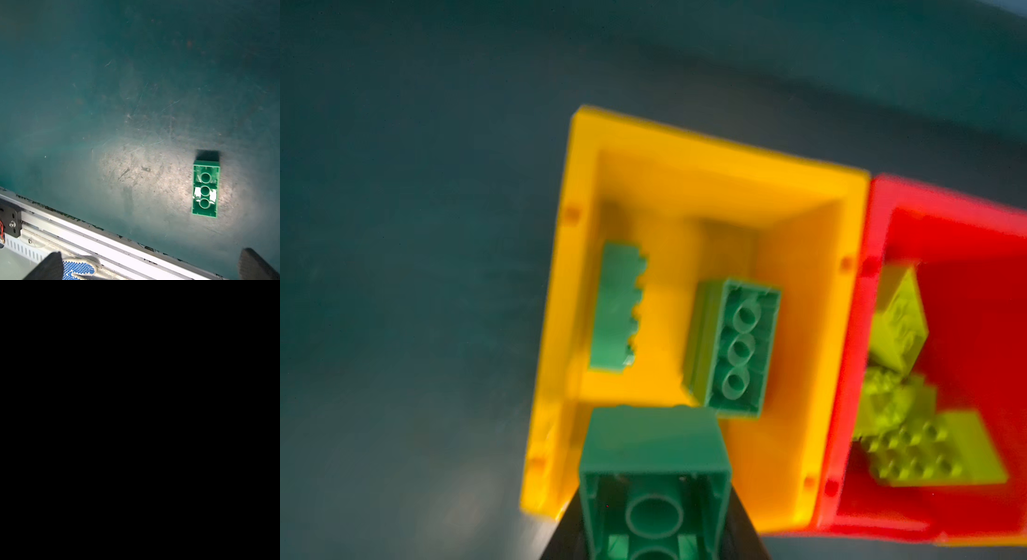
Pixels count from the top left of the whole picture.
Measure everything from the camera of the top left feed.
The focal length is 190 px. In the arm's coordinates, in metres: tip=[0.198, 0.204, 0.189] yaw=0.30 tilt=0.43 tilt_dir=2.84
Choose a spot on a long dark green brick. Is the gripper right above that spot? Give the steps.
Long dark green brick: at (206, 187)
Spot straight below the gripper: (188, 162)
Error right in the image ≈ 0.025 m
Error up in the image ≈ -0.023 m
Image right, in the arm's axes = (cos(yaw), sin(yaw)) = (cos(0.30), sin(0.30)) = (0.955, 0.296)
Image up, in the arm's axes = (-sin(yaw), cos(yaw)) = (-0.296, 0.955)
Move = error right × image right + error up × image up = 0.025 × (0.955, 0.296) + (-0.023) × (-0.296, 0.955) = (0.031, -0.015) m
New position = tip + move = (0.198, 0.204) + (0.031, -0.015) = (0.229, 0.189) m
Length of the move = √(0.031² + (-0.015)²) = 0.034 m
Lined up (within 0.02 m)? 0.034 ≥ 0.02, so no
